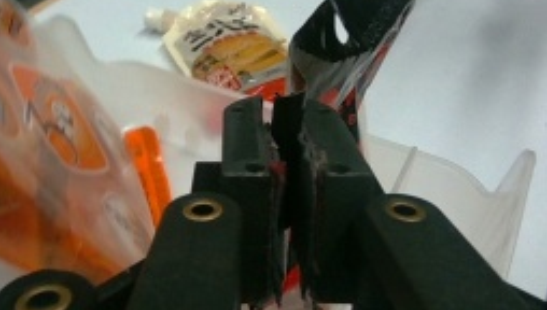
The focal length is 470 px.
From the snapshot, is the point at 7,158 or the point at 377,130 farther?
the point at 377,130

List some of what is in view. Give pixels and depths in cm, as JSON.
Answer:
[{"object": "small black-and-red packet", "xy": [354, 26], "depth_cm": 12.2}]

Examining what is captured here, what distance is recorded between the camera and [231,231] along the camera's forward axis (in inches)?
2.66

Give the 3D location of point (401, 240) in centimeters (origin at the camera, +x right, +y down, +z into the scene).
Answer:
(1.8, 1.2, 6.8)

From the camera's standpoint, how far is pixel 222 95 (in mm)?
258

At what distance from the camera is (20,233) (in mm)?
128

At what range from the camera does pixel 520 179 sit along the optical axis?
0.268 meters

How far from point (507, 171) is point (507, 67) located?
105 mm

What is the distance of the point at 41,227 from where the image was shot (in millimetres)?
136

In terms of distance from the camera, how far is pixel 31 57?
185 mm

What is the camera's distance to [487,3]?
41.2cm

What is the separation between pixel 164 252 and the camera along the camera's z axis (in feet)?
0.205

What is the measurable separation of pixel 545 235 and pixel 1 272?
0.801ft

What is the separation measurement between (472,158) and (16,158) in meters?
0.246

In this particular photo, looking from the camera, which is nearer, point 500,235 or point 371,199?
point 371,199

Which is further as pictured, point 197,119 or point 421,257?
point 197,119

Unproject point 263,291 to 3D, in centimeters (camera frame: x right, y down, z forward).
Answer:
(-0.2, 2.4, 8.4)

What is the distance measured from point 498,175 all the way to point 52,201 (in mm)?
237
